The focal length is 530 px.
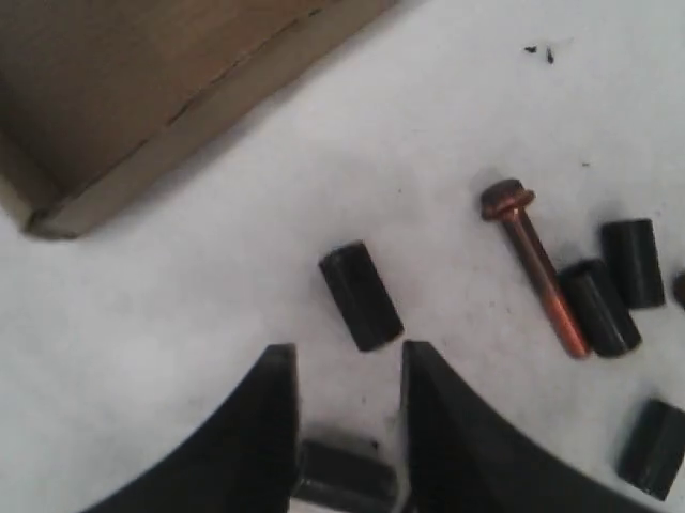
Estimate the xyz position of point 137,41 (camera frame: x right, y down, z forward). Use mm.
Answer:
(-69, -65, 179)

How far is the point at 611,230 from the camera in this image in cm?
21.7

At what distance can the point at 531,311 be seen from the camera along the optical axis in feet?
0.707

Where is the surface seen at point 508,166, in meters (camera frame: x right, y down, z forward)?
(0.068, -0.028, 0.216)

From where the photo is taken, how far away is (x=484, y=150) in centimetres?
21.4

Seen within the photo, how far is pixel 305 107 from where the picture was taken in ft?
0.636

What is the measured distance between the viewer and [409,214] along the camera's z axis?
0.665ft

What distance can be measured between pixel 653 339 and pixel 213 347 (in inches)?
7.33

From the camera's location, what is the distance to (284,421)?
0.096 m

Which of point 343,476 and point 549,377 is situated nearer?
point 343,476

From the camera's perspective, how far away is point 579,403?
0.220 metres

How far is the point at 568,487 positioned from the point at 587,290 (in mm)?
153

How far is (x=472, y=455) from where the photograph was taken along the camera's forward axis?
0.238 ft

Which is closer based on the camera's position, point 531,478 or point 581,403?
point 531,478

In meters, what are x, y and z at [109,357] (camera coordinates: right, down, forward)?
(-0.075, 0.040, 0.170)

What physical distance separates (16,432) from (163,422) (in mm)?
42

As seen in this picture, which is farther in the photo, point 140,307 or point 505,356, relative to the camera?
point 505,356

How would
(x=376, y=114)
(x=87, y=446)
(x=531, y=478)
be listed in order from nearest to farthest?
(x=531, y=478)
(x=87, y=446)
(x=376, y=114)

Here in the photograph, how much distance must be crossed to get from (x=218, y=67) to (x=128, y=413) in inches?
4.69

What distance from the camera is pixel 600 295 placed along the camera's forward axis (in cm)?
20.3

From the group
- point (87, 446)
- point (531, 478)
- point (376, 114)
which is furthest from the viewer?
point (376, 114)

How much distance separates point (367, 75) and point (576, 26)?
100 mm

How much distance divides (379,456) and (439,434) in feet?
0.400
